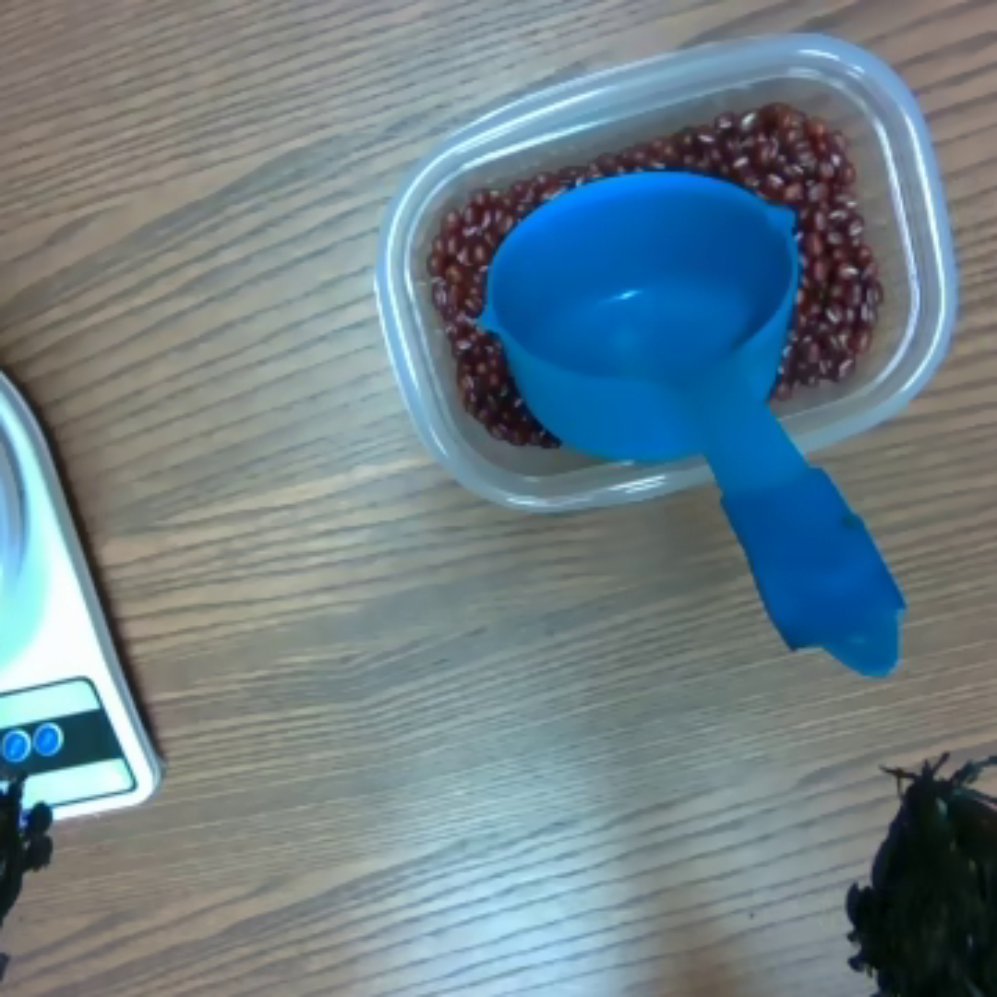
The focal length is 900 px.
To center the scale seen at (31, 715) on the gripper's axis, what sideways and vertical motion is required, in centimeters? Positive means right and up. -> -17.1, -15.7
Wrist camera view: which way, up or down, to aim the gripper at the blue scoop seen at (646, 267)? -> up
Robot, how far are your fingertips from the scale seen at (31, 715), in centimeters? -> 31.6
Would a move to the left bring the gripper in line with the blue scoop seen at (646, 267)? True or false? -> False
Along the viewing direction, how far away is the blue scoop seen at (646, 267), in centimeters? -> 29.3
